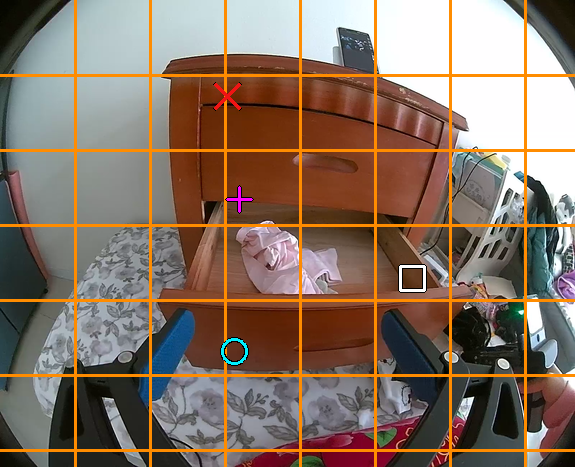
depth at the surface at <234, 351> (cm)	22.6
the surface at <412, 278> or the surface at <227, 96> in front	surface at <227, 96>
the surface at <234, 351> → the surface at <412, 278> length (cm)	31.5
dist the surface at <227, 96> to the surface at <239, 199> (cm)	15.7
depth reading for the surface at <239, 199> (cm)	32.7
